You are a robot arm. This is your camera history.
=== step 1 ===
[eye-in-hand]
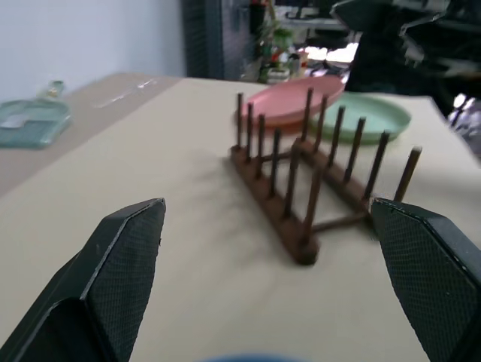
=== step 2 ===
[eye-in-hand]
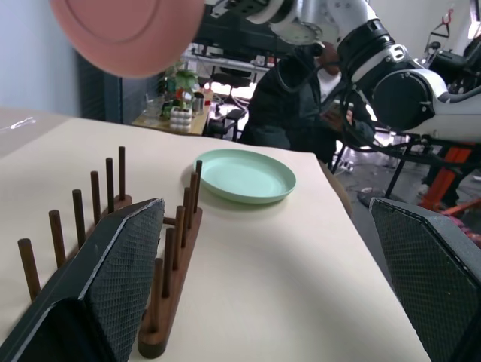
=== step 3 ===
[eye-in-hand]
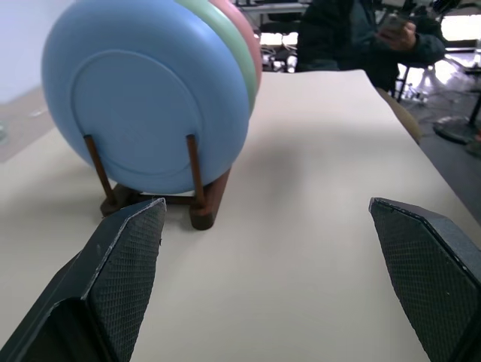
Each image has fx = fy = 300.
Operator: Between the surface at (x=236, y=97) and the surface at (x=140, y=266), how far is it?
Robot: 7.5 inches
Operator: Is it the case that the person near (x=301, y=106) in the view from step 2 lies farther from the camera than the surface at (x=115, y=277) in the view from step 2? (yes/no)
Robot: yes
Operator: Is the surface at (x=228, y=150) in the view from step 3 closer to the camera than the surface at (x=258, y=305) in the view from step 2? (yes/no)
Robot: yes
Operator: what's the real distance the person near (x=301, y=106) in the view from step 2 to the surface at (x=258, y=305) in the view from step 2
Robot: 38.3 inches
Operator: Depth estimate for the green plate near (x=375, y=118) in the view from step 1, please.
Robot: 21.8 inches
